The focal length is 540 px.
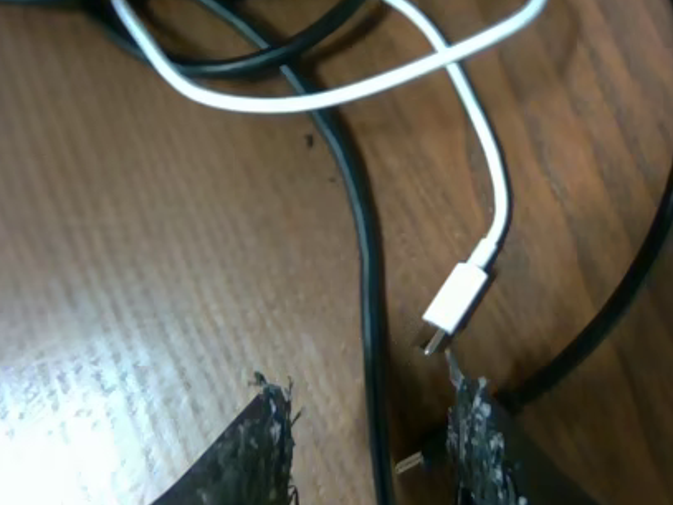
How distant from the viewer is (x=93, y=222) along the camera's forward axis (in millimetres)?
139

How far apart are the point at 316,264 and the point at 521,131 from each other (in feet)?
0.211

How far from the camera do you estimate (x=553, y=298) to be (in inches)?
5.24

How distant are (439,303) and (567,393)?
0.126 feet

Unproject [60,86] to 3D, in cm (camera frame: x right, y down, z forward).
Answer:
(-7.3, -4.4, 14.4)

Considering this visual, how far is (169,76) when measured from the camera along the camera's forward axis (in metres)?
0.137

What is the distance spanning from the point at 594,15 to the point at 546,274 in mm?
74

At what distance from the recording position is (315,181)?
0.456 feet

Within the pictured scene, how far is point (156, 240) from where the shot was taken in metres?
0.138

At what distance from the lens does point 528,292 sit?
5.25 inches

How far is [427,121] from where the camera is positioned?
14.0cm

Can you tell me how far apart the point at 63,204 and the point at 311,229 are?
64 mm

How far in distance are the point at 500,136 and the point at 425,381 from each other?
0.217ft

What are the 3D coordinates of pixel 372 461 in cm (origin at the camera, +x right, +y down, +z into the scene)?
(0.9, 4.9, 12.6)

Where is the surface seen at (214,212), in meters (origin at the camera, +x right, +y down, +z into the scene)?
(-0.031, -0.010, 0.138)

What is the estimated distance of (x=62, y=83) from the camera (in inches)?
5.68

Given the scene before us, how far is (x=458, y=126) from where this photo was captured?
14.0 cm

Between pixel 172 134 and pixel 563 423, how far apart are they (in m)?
0.122
